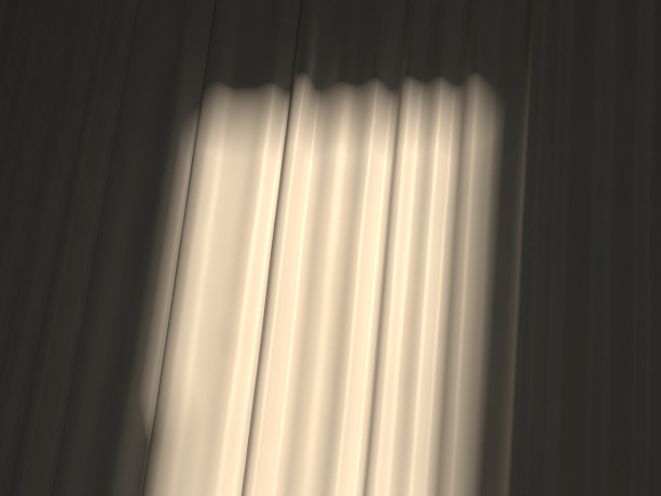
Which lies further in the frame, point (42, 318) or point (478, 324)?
point (42, 318)

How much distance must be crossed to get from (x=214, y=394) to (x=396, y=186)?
1547 millimetres

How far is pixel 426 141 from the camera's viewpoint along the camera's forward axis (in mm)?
5500

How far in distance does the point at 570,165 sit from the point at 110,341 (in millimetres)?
2786

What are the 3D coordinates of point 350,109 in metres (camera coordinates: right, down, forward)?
(0.12, -0.80, 5.72)

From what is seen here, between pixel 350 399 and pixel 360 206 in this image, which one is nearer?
pixel 350 399

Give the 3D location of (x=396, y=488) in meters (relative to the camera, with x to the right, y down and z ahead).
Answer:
(0.34, 1.24, 4.76)

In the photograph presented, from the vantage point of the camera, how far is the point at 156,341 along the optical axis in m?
5.50

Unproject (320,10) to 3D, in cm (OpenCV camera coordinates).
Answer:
(-5, -142, 601)

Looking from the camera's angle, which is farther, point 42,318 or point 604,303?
point 42,318

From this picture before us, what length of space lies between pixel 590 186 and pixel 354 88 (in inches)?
60.2

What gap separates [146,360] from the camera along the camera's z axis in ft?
17.8

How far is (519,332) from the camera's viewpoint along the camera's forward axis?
4.82 metres

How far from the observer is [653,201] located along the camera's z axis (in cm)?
501

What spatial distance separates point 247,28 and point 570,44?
6.48ft

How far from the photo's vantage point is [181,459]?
5131 mm

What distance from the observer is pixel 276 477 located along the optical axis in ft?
16.4

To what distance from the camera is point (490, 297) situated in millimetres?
5062

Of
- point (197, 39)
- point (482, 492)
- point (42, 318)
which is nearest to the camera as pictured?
point (482, 492)

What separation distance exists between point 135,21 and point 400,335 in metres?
2.87

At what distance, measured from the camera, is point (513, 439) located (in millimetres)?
4616

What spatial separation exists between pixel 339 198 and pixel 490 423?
61.9 inches

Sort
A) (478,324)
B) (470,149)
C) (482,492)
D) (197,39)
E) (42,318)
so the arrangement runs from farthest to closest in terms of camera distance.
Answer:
(197,39) → (42,318) → (470,149) → (478,324) → (482,492)
